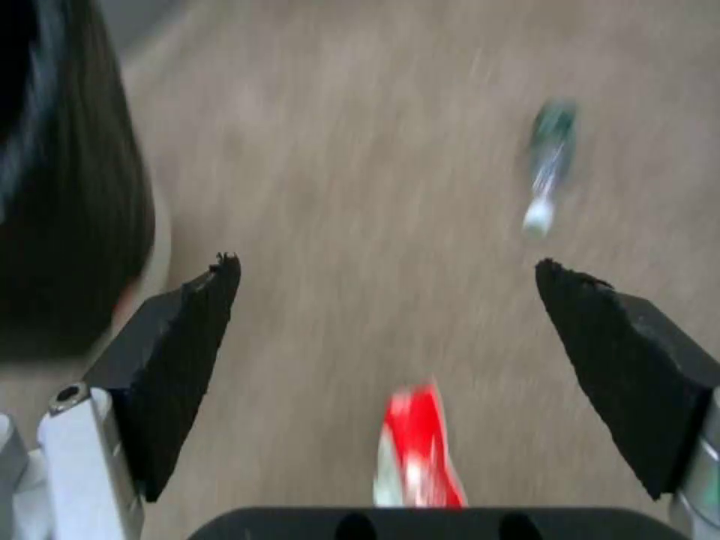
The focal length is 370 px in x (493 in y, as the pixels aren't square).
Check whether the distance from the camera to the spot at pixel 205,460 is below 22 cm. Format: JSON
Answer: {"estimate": false}
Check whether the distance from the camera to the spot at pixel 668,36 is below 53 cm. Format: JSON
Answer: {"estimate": false}
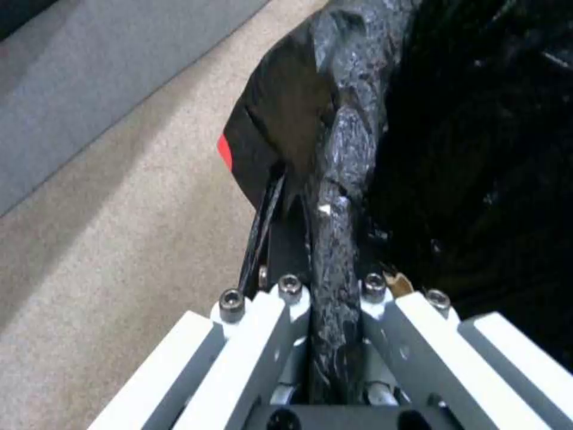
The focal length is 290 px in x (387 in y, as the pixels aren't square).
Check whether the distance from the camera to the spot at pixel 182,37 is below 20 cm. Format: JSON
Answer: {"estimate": false}
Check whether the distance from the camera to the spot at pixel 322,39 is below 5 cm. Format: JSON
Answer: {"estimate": false}
